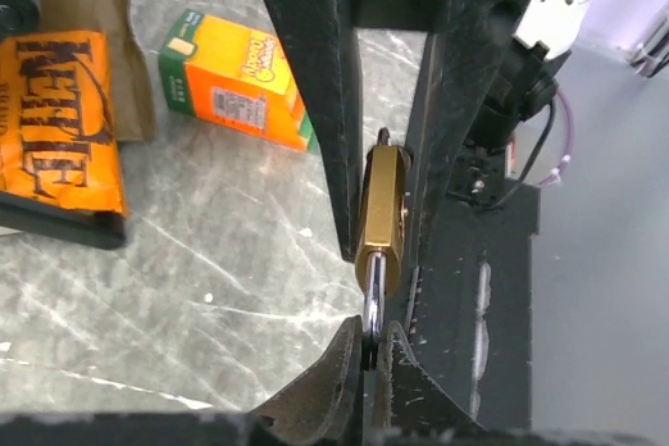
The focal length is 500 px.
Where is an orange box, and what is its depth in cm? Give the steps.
Position in the image: (226, 76)
Edge pixels: (227, 125), (257, 30)
Apparent size = √((257 − 227)² + (125 − 30)²) = 100 px
True size ≈ 9.4 cm
Distance from the camera = focal length × true size ÷ apparent size = 500 × 9.4 ÷ 100 = 47.0 cm
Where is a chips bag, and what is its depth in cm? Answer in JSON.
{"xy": [53, 146], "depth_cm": 36.4}
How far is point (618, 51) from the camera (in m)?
0.75
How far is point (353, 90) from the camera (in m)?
0.13
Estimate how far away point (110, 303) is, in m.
0.39
